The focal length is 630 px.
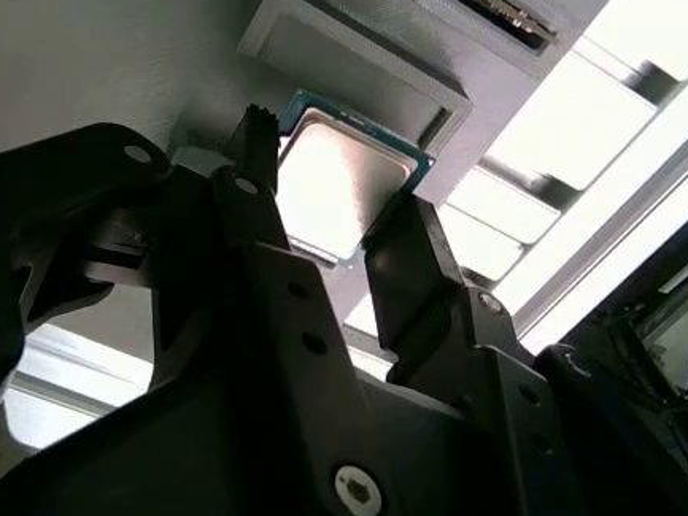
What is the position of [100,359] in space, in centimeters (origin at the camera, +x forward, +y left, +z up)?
(22.4, 8.9, -3.7)

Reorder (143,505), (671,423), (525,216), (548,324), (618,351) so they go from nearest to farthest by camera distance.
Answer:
1. (143,505)
2. (525,216)
3. (548,324)
4. (671,423)
5. (618,351)

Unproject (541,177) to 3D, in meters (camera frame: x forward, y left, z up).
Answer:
(0.194, -0.059, 0.025)

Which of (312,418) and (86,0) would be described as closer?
(312,418)

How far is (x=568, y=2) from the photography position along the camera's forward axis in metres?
0.16

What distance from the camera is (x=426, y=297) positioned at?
0.14 m

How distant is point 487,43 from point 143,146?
7.7 cm

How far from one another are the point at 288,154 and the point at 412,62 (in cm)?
3.8

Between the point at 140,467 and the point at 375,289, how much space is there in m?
0.10

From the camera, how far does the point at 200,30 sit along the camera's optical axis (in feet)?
0.50

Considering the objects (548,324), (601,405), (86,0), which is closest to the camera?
(601,405)

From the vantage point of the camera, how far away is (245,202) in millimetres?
114

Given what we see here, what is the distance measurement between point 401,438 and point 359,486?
0.058 feet

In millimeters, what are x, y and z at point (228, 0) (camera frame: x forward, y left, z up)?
(148, 28, 63)

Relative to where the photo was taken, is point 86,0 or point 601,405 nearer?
point 601,405

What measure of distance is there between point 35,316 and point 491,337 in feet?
0.26

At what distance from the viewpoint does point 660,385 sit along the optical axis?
3.560ft

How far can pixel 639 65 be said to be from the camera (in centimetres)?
17.5

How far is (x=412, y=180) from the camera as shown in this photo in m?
0.16

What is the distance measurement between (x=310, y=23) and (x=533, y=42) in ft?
0.16

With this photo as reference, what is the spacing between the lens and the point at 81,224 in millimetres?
97

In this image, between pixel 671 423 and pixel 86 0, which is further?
pixel 671 423

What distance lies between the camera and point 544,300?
223 mm
